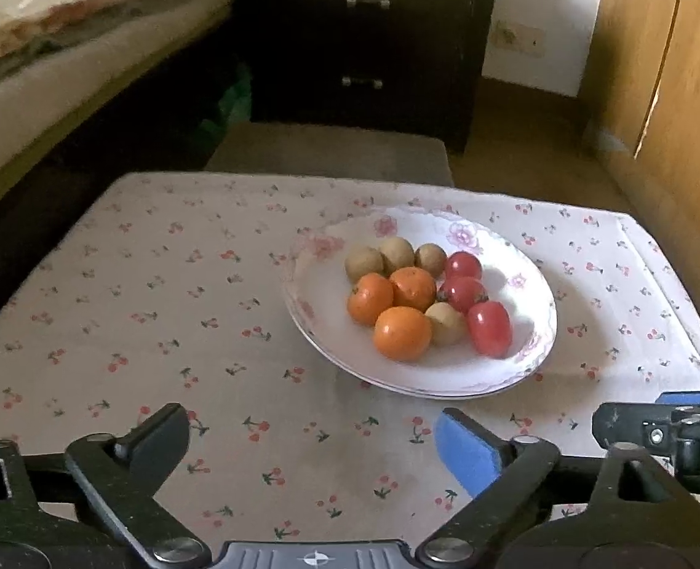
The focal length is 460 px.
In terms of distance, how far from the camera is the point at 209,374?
26.6 cm

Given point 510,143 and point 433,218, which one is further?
point 510,143

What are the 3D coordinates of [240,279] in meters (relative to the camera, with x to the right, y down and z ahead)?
(-0.081, -0.004, 0.335)

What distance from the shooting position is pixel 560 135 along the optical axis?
52.42 inches

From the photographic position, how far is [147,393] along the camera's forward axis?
0.25 m

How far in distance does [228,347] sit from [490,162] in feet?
3.28

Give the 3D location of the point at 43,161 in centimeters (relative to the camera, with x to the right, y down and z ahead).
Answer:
(-27.8, -11.8, 34.5)

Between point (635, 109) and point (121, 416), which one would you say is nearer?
point (121, 416)

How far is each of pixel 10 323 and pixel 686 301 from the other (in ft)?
1.88

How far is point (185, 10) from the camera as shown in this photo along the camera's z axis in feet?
1.96

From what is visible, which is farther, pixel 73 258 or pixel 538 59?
pixel 538 59

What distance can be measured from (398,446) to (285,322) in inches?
4.49

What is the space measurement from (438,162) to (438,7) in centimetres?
58.1

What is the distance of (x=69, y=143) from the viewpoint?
374 millimetres

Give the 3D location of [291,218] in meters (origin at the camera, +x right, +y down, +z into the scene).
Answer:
(-0.051, -0.059, 0.401)

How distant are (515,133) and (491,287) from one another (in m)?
1.11

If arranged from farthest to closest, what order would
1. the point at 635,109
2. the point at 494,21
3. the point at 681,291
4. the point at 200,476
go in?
the point at 494,21
the point at 635,109
the point at 681,291
the point at 200,476

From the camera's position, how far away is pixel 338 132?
564mm

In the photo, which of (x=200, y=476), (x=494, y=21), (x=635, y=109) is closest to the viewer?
(x=200, y=476)

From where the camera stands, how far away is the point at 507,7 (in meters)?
1.16

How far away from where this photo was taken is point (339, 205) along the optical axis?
41.7 centimetres

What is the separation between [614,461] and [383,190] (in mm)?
375

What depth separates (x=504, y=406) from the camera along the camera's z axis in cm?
26.8
